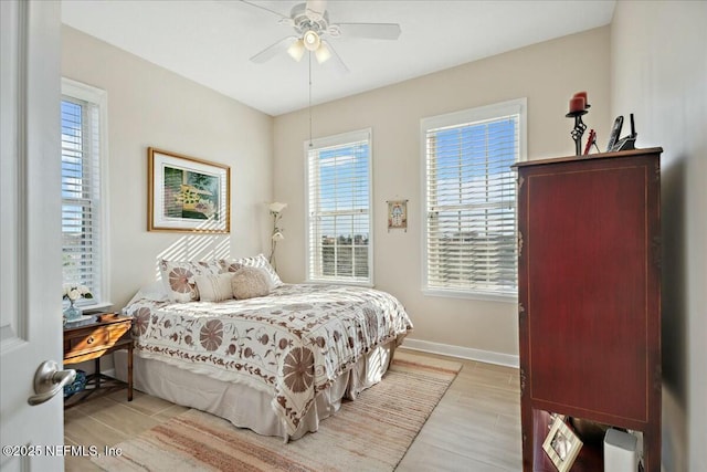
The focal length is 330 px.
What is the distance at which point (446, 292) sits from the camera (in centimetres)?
346

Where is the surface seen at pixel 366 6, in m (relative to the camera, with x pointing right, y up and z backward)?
(0.10, 1.74, -2.49)

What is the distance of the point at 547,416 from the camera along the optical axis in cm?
188

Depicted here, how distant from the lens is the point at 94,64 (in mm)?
2824

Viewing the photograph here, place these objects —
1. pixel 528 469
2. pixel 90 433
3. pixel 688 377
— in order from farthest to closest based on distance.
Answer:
1. pixel 90 433
2. pixel 528 469
3. pixel 688 377

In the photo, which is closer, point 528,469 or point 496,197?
point 528,469

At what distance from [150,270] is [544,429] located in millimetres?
3440

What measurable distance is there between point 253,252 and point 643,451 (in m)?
4.03

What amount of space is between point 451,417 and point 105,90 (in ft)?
12.7

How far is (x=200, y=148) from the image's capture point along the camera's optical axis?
12.3 ft

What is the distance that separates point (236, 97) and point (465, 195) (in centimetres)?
301

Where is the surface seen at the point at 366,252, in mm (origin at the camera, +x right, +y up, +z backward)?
(155, -202, -4000)

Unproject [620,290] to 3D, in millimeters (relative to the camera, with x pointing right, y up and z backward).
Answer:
(1074, -218, -1323)

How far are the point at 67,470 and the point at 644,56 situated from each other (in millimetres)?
3831

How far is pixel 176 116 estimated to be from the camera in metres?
3.48

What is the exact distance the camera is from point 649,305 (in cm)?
128

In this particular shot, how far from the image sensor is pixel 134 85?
3.11 meters

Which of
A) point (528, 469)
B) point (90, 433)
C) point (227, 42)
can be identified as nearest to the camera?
point (528, 469)

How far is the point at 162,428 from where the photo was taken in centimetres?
211

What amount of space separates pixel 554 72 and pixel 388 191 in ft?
6.27

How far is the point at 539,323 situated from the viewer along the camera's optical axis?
1.48 meters

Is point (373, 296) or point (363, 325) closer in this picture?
point (363, 325)

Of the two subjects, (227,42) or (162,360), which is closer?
(162,360)
